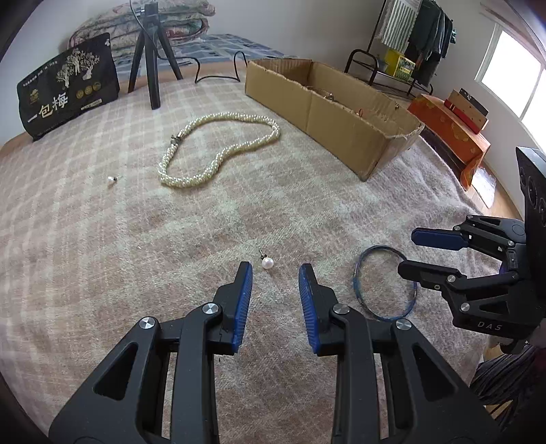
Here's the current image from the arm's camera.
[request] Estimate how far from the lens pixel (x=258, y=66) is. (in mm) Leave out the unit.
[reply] 246
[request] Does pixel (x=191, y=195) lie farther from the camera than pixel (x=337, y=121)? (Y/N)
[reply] N
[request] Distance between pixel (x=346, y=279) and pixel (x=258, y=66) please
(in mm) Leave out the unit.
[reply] 290
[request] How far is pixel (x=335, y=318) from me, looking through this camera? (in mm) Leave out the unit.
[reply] 69
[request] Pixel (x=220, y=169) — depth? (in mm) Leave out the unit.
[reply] 195
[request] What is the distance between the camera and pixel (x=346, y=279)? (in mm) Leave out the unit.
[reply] 151
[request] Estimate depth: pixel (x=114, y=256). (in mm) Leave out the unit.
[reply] 126
